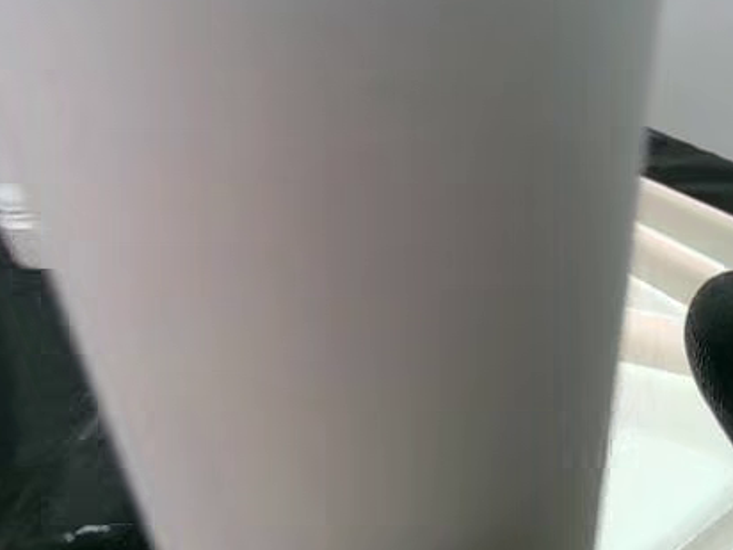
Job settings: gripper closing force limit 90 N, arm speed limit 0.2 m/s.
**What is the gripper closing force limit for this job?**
90 N

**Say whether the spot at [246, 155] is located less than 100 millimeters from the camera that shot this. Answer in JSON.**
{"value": true}

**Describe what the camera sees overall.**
A smooth, blurry, pale grey object that narrows toward the bottom fills most of the view. Dark surfaces show on the left, and on the right there are cream or white ridged shapes with a rounded black object at the edge.

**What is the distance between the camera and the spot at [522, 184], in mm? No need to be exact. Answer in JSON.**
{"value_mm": 55}

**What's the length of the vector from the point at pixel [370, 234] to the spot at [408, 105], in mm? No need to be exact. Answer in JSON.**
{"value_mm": 10}

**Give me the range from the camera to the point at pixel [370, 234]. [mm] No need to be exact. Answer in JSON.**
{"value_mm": 55}

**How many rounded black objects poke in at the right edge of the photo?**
There is one rounded black object at the right edge.

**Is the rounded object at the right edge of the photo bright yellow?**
No, the rounded object at the right edge is black.

